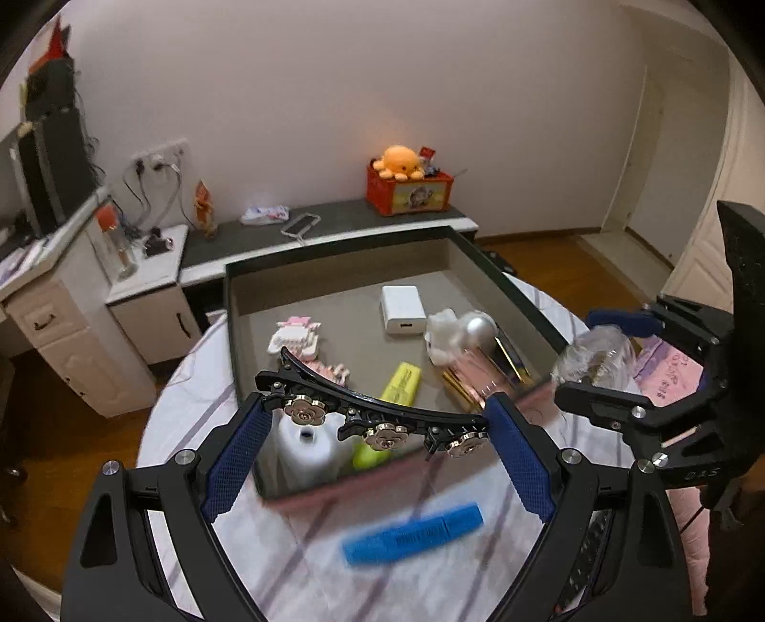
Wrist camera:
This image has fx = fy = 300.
the on-screen vertical direction for getting the white spool to the phone is up
Along the camera's depth axis, the grey tray at pixel (x=334, y=260) relative to the red box at pixel (x=409, y=191) is closer.
Looking at the image, the red box at pixel (x=409, y=191) is positioned relative to the black hair clip in this vertical direction: up.
